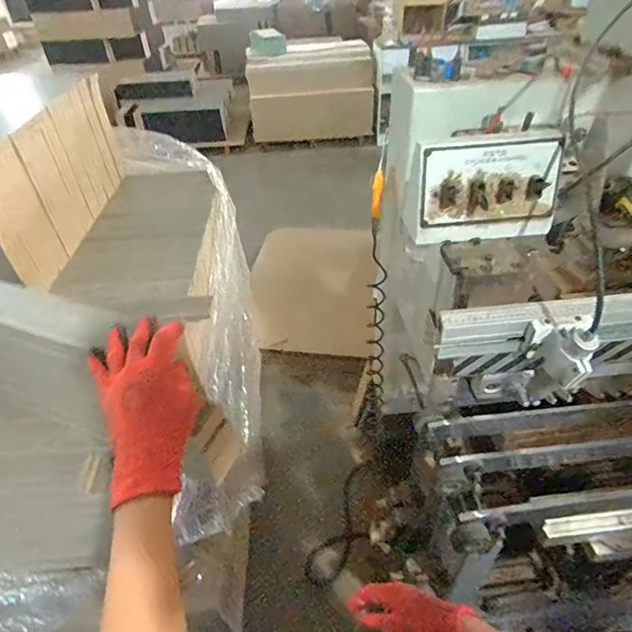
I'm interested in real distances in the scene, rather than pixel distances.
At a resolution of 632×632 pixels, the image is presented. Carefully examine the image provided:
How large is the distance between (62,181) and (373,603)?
1115mm

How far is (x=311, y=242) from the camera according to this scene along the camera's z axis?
2.312 meters

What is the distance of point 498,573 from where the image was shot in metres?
1.051

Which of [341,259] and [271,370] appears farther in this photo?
[341,259]

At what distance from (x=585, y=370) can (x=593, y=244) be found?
516 millimetres

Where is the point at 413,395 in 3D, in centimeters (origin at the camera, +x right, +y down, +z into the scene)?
(32.3, 26.3, 149.7)

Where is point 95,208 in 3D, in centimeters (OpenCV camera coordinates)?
(-61.7, -30.2, 126.1)

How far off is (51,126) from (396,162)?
2.700 feet

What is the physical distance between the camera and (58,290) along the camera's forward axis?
968 millimetres

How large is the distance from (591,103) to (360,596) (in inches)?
42.85

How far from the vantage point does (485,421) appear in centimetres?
84.8

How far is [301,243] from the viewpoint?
2357 millimetres

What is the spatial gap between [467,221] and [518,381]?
0.349 m

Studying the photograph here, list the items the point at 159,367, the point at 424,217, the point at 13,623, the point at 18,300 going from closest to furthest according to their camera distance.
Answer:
the point at 159,367 → the point at 18,300 → the point at 424,217 → the point at 13,623

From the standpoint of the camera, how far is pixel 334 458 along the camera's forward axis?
6.403ft

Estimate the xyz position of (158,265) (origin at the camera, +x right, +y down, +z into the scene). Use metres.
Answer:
(-0.394, -0.127, 1.122)

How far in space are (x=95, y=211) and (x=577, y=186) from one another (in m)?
1.207

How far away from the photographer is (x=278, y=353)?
2076mm

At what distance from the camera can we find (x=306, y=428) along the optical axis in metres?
1.976

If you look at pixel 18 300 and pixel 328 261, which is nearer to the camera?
pixel 18 300

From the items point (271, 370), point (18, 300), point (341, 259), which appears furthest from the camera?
point (341, 259)

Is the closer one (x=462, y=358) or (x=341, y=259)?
(x=462, y=358)

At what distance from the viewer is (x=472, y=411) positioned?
91.2cm
